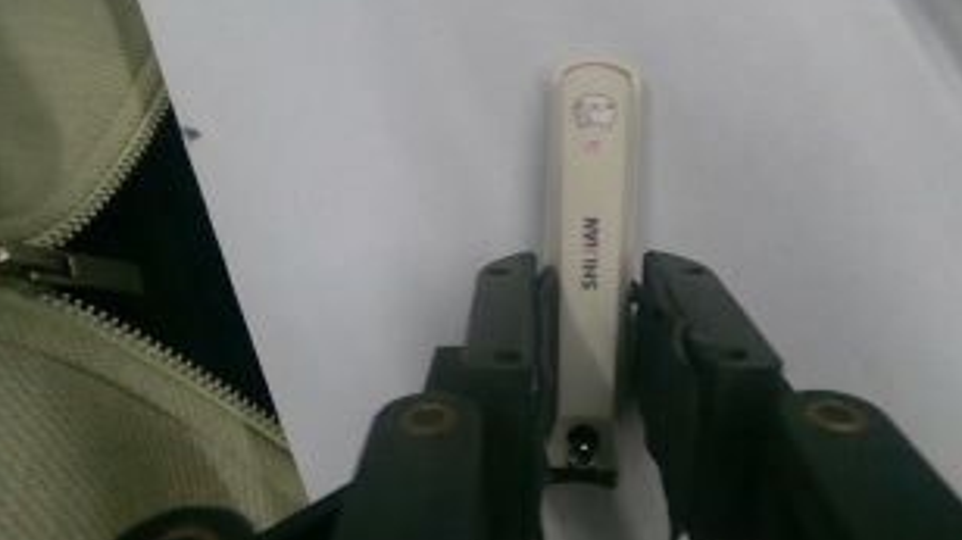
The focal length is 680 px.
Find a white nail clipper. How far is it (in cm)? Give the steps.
Location: (598, 85)
Edge pixels: (579, 474), (597, 60)
Apparent span = sqrt((597 - 579)^2 + (474 - 60)^2) = 414 px
Actual span ≈ 6.4 cm
Distance from the camera = focal length * actual span / apparent span = 680 * 6.4 / 414 = 10.5 cm
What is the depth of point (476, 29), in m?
0.122
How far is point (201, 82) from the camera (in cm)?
12.2
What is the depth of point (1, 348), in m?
0.130
